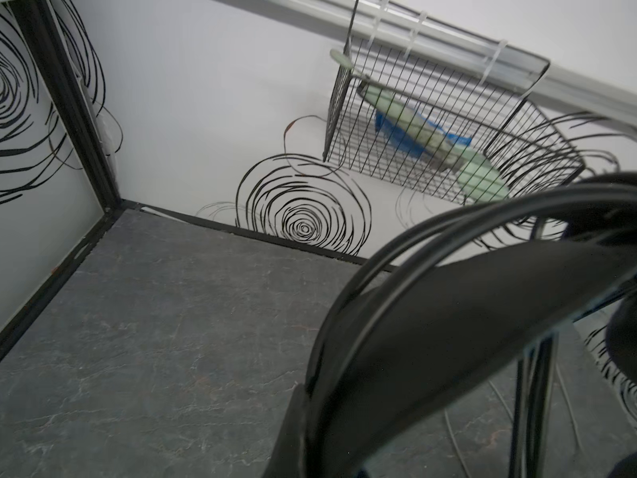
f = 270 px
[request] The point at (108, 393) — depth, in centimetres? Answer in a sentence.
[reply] Measured from the camera, the point at (108, 393) is 36.6 centimetres away.
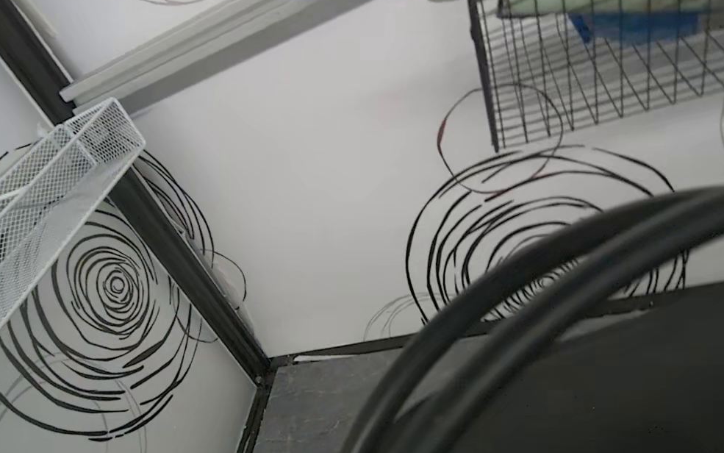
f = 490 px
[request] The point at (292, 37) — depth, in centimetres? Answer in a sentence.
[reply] Measured from the camera, the point at (292, 37) is 50.3 centimetres away.
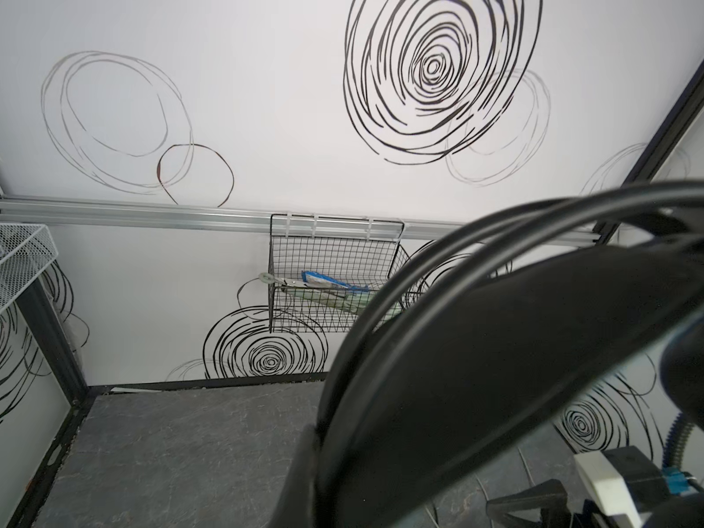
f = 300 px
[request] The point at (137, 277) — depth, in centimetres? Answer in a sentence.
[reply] Measured from the camera, the point at (137, 277) is 56.0 centimetres away.
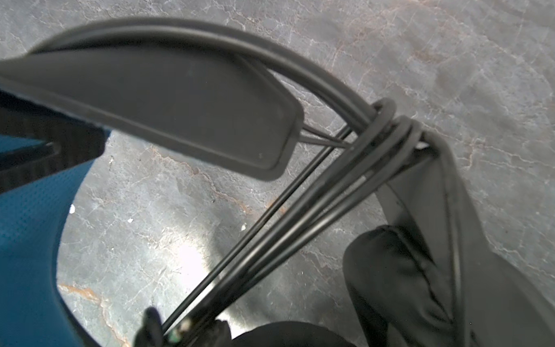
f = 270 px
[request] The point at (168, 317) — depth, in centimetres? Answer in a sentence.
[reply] Measured from the camera, the point at (168, 317) is 21.1 centimetres away.
